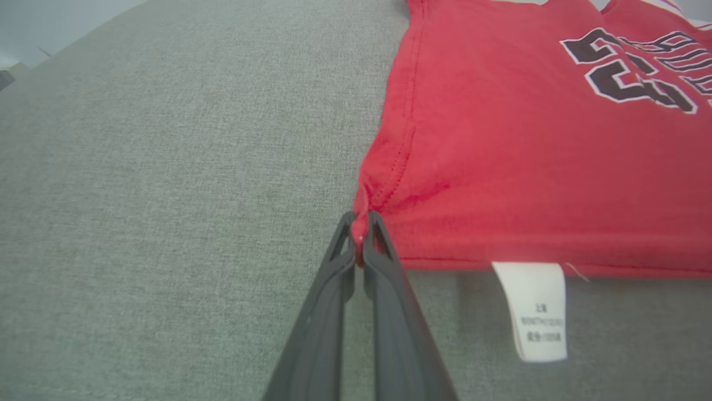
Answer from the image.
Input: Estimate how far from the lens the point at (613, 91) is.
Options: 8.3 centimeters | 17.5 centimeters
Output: 17.5 centimeters
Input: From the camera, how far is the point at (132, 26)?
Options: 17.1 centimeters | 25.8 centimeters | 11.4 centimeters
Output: 25.8 centimeters
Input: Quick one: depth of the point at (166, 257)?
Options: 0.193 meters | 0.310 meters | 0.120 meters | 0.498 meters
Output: 0.120 meters
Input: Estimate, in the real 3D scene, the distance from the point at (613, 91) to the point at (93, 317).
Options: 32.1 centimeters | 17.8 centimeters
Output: 32.1 centimeters
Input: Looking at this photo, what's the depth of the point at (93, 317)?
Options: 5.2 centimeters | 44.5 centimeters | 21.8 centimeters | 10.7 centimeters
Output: 10.7 centimeters
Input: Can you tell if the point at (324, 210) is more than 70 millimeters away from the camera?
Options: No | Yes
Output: Yes
